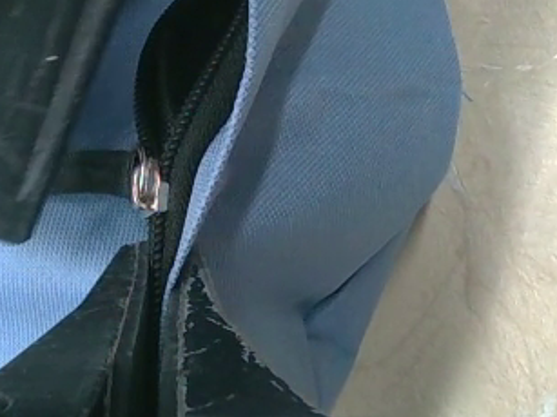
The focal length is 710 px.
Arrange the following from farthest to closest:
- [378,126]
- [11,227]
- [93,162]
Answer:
[378,126] > [93,162] > [11,227]

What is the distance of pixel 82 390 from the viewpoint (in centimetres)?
7.8

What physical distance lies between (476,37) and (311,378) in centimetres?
13.4

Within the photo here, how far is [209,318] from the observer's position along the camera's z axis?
0.105 m

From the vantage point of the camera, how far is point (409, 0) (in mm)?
197

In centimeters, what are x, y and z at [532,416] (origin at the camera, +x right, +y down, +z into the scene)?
(8.1, 6.7, 24.4)

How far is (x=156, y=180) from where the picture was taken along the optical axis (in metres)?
0.137

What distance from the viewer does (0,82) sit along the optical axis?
4.59 inches

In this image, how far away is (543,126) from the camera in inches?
9.82

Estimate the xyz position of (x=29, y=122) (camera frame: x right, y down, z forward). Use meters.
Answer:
(-0.044, -0.015, 0.121)

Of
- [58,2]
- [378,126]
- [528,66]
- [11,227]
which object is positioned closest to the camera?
[58,2]

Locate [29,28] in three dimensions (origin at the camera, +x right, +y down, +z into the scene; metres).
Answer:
(-0.041, -0.030, 0.112)

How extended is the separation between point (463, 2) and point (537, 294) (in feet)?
0.350

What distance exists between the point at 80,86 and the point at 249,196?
5.7 cm

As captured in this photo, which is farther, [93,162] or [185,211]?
[93,162]

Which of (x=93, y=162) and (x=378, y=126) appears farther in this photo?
(x=378, y=126)

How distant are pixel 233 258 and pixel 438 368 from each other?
118 mm

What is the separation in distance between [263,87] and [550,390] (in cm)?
14.8

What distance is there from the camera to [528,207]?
0.818ft

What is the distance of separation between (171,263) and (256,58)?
0.043m

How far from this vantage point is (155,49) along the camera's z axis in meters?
0.149

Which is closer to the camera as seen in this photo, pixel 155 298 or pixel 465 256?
pixel 155 298

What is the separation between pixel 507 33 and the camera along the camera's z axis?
0.841ft
